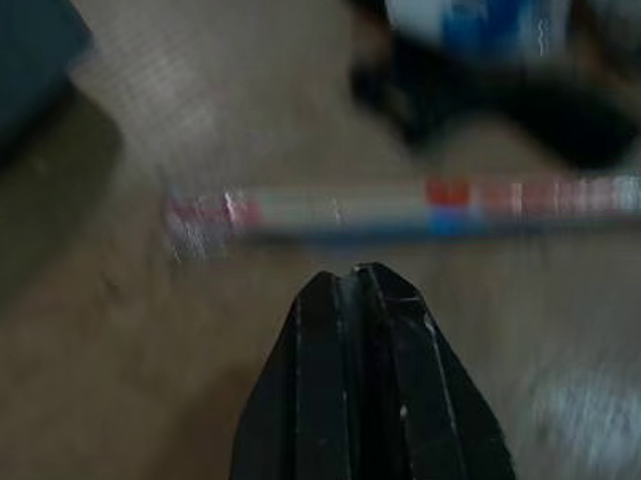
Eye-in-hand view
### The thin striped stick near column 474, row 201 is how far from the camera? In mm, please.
166 mm

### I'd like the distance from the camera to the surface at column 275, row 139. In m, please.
0.176 m

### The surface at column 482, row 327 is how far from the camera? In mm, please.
152 mm

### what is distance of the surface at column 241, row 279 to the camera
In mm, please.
158 mm

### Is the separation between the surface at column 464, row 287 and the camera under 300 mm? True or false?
True

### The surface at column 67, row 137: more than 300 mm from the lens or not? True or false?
False

